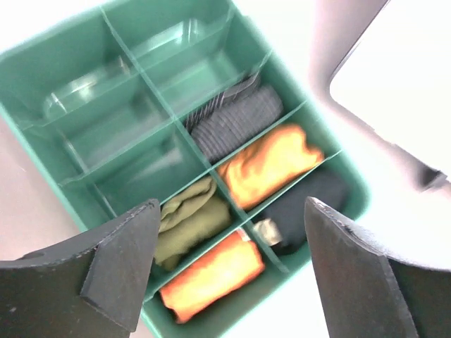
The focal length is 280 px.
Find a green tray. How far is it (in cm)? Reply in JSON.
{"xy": [99, 93], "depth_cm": 25.9}
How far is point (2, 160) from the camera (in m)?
0.285
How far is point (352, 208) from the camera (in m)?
0.274
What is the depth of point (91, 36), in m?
0.255
